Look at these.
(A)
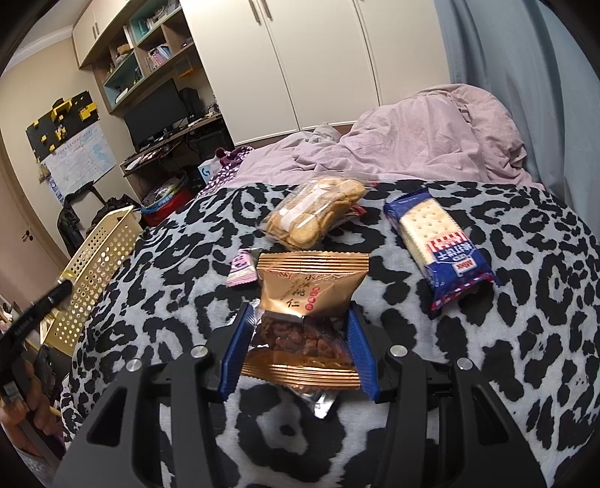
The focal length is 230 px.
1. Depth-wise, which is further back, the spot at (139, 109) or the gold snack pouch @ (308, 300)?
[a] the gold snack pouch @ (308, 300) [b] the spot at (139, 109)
[b]
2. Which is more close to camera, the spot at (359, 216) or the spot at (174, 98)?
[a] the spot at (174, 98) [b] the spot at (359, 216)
[b]
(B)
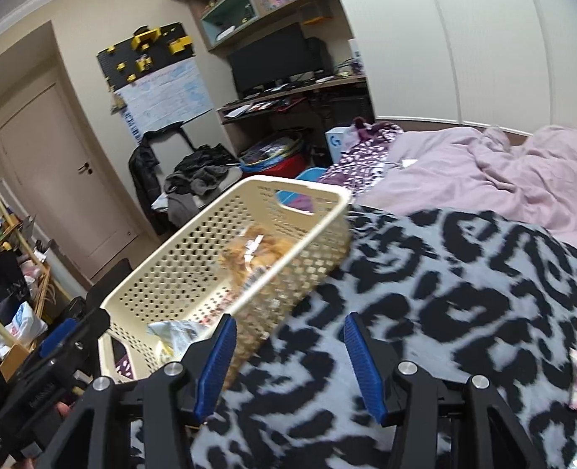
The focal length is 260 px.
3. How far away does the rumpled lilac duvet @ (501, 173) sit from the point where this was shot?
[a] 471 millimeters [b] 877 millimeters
[a]
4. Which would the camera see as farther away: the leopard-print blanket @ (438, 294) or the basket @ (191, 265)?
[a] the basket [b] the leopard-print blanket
[a]
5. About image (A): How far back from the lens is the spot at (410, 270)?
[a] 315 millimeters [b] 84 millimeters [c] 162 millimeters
[c]
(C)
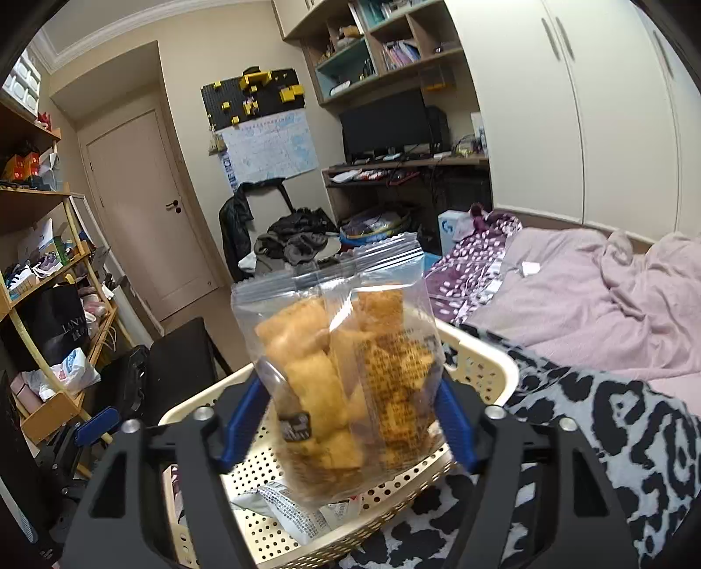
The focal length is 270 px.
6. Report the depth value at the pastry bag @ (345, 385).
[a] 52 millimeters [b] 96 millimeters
[b]
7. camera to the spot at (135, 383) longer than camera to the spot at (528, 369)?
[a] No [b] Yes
[b]
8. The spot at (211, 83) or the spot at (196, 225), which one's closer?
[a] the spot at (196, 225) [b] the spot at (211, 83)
[b]
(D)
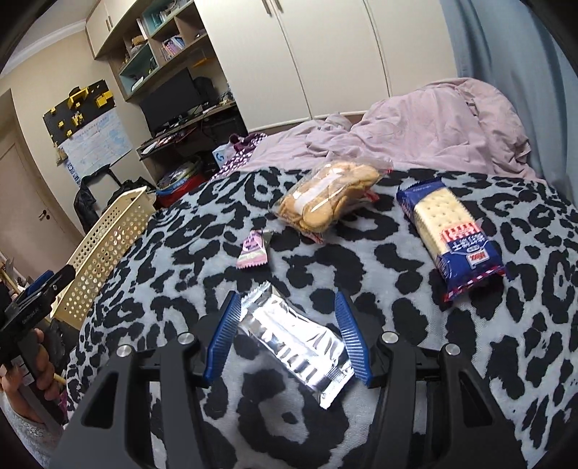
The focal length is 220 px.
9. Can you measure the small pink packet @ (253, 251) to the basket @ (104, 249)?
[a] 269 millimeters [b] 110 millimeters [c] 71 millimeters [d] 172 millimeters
[a]
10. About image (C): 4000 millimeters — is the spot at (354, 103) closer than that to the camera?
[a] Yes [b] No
[a]
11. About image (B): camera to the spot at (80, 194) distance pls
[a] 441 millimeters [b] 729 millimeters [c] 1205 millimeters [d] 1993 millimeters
[d]
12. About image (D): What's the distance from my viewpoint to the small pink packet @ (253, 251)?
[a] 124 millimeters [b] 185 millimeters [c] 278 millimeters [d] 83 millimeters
[b]
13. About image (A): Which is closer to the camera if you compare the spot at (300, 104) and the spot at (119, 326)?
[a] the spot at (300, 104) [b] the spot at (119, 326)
[b]
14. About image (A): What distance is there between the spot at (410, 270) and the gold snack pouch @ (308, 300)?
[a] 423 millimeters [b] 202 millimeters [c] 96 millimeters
[c]
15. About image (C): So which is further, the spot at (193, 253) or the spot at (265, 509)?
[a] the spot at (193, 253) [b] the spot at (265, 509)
[a]
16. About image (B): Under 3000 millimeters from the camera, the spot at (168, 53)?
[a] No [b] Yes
[b]
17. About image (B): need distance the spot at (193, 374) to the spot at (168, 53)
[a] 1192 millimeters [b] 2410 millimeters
[b]
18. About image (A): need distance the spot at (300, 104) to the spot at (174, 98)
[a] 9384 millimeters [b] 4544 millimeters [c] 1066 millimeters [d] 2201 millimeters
[c]
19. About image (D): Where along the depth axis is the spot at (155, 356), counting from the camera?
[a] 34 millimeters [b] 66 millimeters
[b]
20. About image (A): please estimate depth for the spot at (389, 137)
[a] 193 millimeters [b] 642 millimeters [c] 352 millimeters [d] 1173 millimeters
[b]
